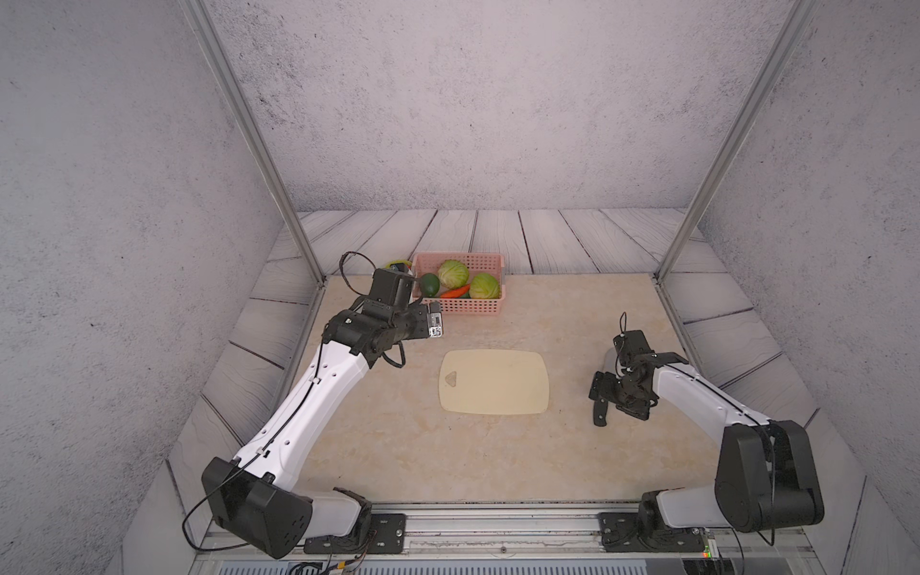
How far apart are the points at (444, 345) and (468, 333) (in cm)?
8.1
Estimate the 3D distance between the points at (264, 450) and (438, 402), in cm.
55.5
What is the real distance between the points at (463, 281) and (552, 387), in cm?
42.4
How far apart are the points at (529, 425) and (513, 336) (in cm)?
27.8
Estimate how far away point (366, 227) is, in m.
1.122
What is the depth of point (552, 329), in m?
1.095
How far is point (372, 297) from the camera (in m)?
0.569
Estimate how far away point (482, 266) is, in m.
1.225
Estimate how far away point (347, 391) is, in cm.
49.6
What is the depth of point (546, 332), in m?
1.094
